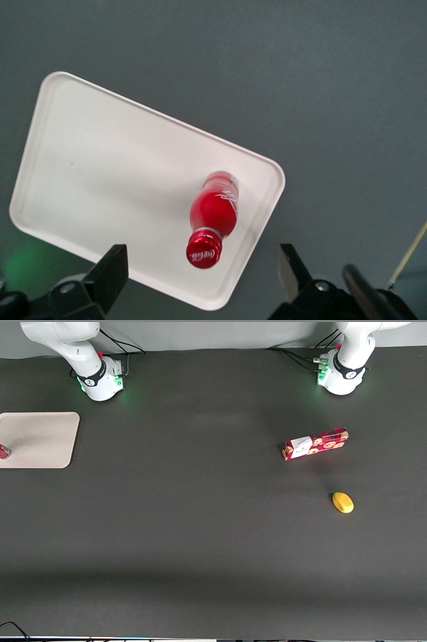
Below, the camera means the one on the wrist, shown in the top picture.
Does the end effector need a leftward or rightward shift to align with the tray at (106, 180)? Left
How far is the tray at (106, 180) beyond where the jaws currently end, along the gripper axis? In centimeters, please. 21.4 cm
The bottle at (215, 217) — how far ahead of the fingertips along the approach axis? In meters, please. 0.052 m
